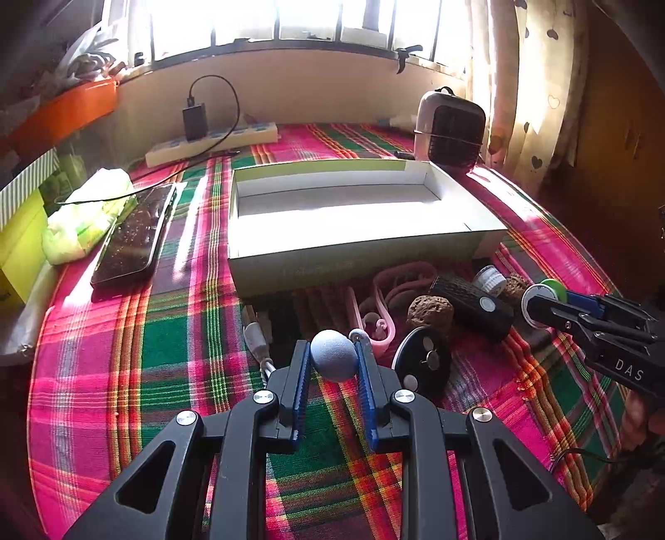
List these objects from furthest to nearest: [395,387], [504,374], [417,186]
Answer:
1. [417,186]
2. [504,374]
3. [395,387]

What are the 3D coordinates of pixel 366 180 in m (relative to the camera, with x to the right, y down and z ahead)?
(0.041, -0.122, 0.288)

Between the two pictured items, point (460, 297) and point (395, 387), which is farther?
point (460, 297)

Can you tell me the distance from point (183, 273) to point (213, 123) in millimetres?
453

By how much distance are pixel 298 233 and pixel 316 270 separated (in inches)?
2.58

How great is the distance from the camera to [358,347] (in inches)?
4.34

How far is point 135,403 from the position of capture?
110mm

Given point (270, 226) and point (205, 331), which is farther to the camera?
point (270, 226)

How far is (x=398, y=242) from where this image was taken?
0.171m

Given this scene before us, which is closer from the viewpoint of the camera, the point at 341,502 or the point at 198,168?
the point at 341,502

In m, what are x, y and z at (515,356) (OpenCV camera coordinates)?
(0.136, 0.055, 0.150)

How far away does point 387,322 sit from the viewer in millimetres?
147

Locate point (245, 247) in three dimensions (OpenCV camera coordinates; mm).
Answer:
(-72, -29, 203)

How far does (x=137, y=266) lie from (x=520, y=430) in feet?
1.029

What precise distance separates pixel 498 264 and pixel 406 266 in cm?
12.1

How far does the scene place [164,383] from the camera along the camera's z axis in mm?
123

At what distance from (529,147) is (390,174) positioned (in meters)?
0.809

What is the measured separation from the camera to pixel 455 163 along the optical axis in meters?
0.350

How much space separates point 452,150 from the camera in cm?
33.2

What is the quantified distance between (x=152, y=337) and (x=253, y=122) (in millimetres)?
482

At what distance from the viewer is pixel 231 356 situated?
142 millimetres

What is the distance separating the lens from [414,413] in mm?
67

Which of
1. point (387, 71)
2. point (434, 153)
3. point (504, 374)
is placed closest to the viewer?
point (504, 374)
